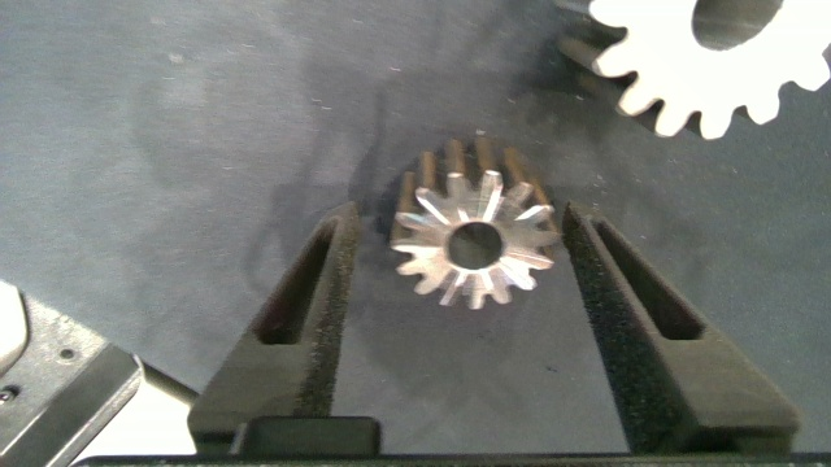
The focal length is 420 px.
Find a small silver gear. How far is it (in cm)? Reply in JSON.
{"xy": [488, 212], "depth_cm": 10.2}
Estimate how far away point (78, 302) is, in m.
0.153
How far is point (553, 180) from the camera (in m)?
0.123
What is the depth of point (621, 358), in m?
0.086
